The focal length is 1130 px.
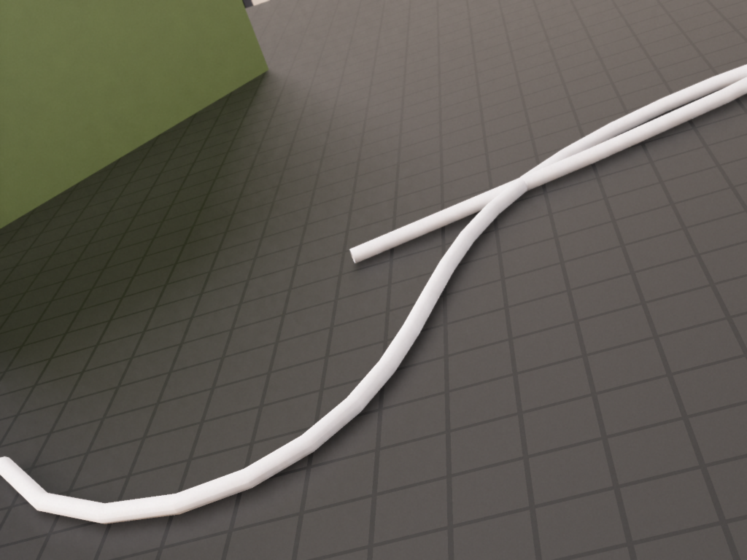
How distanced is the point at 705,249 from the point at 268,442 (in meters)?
0.094

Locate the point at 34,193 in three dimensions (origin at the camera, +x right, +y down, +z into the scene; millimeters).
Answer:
(-126, -32, 418)

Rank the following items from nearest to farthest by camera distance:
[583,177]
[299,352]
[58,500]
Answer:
[58,500]
[299,352]
[583,177]

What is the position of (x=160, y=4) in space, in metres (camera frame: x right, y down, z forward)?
(-0.085, -0.110, 0.450)

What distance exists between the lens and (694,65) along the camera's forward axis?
0.319 metres

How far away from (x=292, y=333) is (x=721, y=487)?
11.5 cm

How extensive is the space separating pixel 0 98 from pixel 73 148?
1.32 inches

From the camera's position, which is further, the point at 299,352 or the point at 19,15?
the point at 19,15

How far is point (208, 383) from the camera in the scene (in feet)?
0.805

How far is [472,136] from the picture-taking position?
1.076 feet

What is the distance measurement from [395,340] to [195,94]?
266 mm

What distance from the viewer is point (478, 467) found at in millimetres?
186

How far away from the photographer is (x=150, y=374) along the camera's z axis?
259 millimetres

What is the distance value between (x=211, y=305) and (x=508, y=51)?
0.165 metres

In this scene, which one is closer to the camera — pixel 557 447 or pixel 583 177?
pixel 557 447

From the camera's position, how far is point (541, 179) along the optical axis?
278 mm

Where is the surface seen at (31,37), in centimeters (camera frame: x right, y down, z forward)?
(-12.5, -8.9, 41.3)

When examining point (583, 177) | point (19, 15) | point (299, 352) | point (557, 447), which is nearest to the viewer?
point (557, 447)

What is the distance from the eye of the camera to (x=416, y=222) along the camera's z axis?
0.276 meters

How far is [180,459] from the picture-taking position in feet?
0.723

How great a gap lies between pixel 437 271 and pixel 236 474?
0.230ft

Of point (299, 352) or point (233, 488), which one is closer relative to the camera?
point (233, 488)

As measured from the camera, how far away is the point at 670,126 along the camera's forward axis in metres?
0.282
